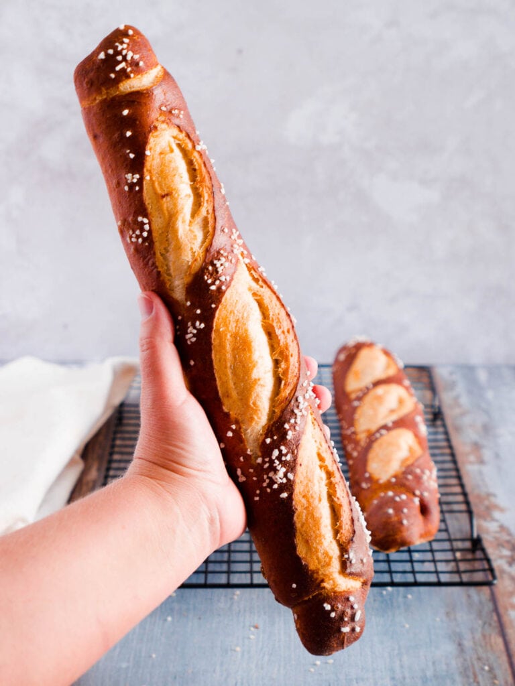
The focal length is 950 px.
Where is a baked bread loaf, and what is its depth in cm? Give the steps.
Pixel: (229, 337)
Opposite edges: (104, 39), (353, 640)
Span in pixels = √((353 − 104)² + (640 − 39)²) = 651 px
True span ≈ 40.2 cm
Depth = focal length × true span ÷ span in pixels = 950 × 40.2 ÷ 651 = 58.7 cm
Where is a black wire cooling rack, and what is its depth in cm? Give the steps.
Pixel: (389, 568)
Opposite edges: (106, 472), (475, 526)
Span in pixels = √((475 − 106)² + (526 − 472)²) = 373 px
True span ≈ 28.7 cm
Depth = focal length × true span ÷ span in pixels = 950 × 28.7 ÷ 373 = 73.1 cm
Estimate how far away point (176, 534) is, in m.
0.546
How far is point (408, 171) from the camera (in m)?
0.850
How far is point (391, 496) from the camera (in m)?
0.718
